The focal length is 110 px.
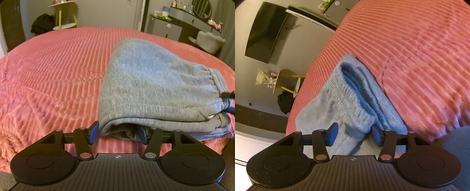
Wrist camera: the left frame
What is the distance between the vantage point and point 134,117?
0.124 meters

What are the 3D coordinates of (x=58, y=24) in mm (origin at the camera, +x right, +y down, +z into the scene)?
(-919, -1106, 1217)

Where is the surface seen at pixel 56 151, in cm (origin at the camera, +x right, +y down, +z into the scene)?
(-4.2, 3.6, 6.0)

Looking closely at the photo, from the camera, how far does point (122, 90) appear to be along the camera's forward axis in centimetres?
15.1

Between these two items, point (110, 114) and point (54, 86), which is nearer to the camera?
point (110, 114)

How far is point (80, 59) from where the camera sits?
29.7cm

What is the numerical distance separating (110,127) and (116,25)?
1.805 metres

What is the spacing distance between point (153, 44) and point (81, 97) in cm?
20.9

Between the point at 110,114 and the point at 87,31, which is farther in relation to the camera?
the point at 87,31

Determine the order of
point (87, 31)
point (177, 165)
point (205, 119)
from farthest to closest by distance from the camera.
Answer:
point (87, 31) → point (205, 119) → point (177, 165)

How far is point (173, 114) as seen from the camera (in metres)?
0.135

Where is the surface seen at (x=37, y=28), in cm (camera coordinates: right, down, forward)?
(-115.0, -97.7, 100.5)

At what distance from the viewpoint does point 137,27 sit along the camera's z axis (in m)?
1.411

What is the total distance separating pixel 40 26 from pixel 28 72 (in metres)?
1.457

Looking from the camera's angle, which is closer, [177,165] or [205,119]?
[177,165]

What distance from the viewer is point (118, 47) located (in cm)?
23.1

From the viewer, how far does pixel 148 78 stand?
18.2cm

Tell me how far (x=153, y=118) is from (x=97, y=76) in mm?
172

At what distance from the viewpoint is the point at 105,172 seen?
49 millimetres

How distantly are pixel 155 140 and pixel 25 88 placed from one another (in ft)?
0.961

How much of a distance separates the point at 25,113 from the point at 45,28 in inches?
63.36

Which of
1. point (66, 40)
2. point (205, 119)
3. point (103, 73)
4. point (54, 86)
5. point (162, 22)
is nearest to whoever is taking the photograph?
point (205, 119)

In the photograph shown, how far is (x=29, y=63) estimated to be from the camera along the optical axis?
274 millimetres
